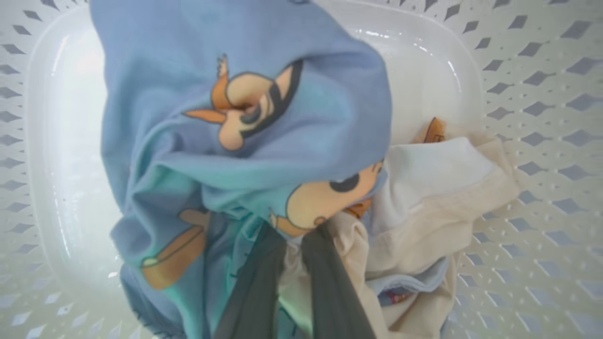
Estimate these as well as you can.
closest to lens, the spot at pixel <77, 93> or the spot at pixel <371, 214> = the spot at pixel <371, 214>
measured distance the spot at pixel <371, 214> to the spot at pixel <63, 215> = 16.8 cm
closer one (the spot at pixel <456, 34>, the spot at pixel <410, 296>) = the spot at pixel <456, 34>
